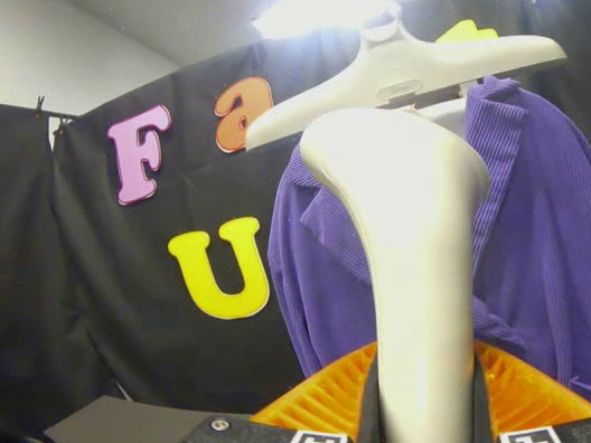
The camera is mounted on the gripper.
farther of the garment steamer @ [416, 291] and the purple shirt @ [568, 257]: the purple shirt
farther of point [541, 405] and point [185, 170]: point [185, 170]
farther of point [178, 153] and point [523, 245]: point [178, 153]
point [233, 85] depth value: 1088 millimeters
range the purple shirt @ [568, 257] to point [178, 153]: 1090 millimeters
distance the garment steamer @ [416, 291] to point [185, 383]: 1207 millimeters
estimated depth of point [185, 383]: 1069 millimeters
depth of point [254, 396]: 1019 millimeters
